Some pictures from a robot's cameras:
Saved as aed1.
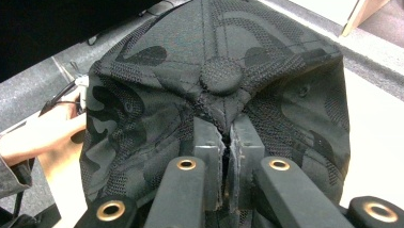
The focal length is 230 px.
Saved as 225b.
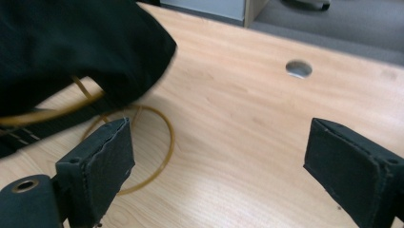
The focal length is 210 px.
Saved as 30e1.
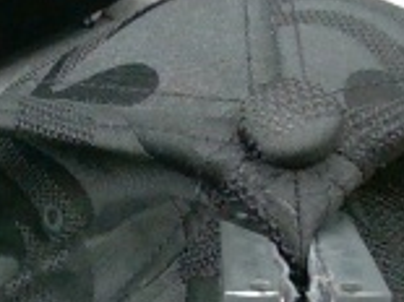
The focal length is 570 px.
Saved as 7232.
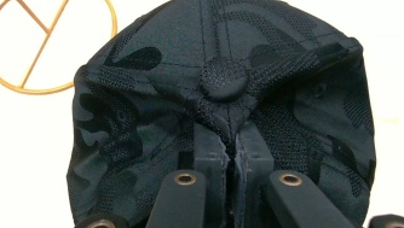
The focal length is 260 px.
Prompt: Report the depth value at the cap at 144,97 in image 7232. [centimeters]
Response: 11.6

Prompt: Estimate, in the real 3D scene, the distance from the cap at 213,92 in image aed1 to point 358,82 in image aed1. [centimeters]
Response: 50.4

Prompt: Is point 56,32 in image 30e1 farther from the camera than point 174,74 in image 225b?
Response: yep

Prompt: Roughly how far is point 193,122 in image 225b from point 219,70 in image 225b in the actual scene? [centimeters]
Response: 13.8

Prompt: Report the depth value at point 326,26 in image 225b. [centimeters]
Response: 149.2

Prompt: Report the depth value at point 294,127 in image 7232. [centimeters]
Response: 12.3

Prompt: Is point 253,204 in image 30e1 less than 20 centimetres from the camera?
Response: yep

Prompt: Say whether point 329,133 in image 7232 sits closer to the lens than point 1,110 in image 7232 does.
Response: yep

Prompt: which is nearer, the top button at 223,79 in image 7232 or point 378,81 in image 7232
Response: top button at 223,79 in image 7232

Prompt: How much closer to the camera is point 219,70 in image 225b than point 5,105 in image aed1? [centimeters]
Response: 87.6

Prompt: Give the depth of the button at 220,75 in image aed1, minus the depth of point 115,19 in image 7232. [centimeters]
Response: -23.0

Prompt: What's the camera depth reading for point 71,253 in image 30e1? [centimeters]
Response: 13.2

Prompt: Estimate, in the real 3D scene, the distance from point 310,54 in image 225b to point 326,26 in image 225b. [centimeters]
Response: 134.7

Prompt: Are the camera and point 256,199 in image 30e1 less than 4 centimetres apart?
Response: nope

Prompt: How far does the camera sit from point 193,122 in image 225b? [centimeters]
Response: 36.1

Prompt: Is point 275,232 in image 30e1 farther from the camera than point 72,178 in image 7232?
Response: nope

